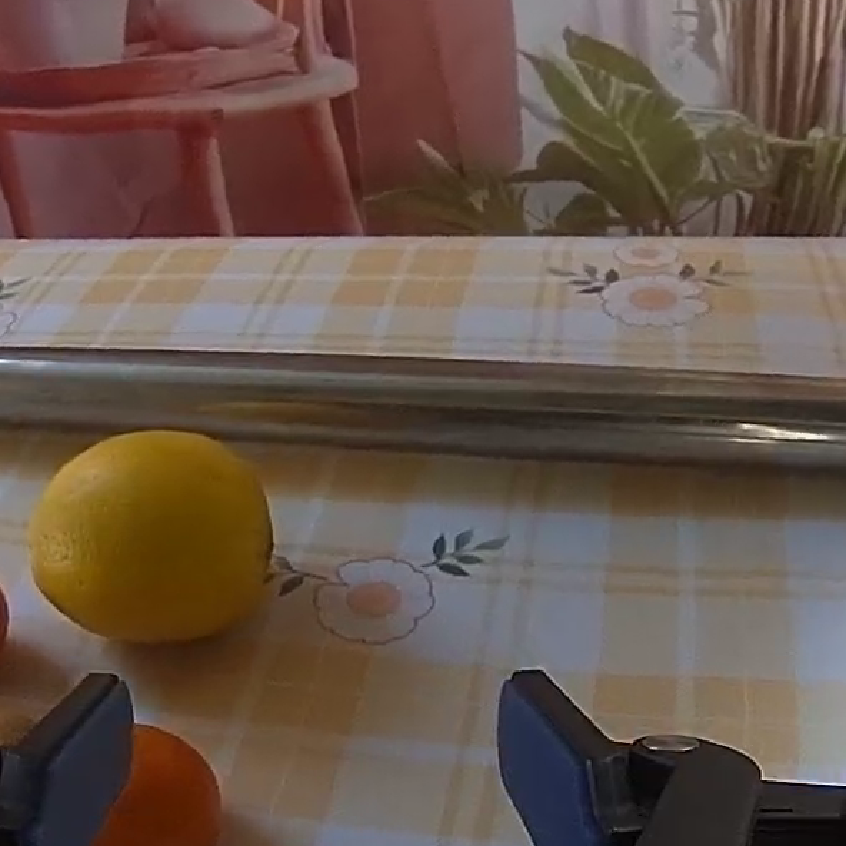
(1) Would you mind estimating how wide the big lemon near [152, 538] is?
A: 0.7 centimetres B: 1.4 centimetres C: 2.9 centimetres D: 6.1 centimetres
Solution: D
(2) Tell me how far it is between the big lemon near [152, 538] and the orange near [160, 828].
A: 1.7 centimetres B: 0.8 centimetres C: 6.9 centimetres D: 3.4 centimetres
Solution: C
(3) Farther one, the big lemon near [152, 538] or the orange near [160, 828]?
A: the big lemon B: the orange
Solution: A
